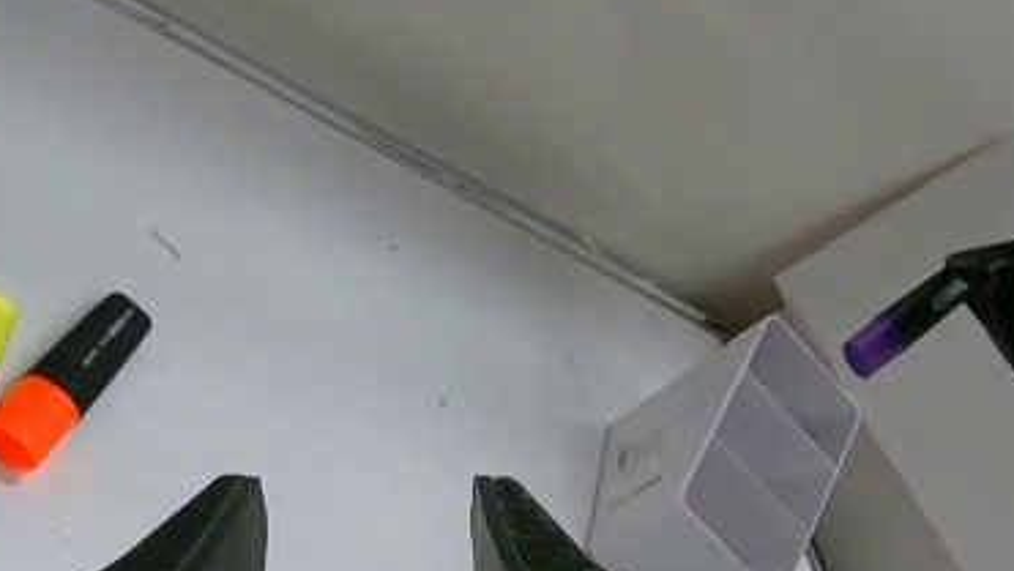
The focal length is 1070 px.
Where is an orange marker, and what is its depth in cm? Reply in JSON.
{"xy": [50, 402], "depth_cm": 40.1}
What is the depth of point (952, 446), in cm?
84.6
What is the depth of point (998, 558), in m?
0.804
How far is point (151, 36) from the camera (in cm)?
60.5
